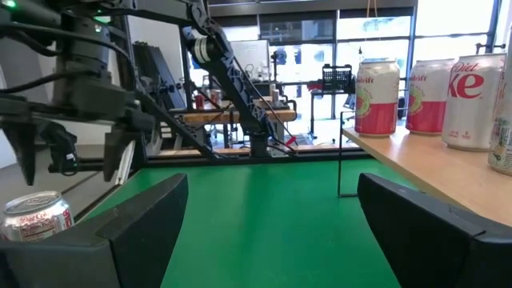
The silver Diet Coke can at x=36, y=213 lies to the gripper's left.
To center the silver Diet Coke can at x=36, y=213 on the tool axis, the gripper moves 0.267 m to the left and 0.127 m down.
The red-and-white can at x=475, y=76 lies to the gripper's right.
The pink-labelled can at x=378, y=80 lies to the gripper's right.
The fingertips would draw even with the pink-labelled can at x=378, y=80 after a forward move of 0.326 m.
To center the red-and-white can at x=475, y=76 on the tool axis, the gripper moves 0.265 m to the right and 0.021 m up.
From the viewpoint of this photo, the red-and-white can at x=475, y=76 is 0.321 m away.
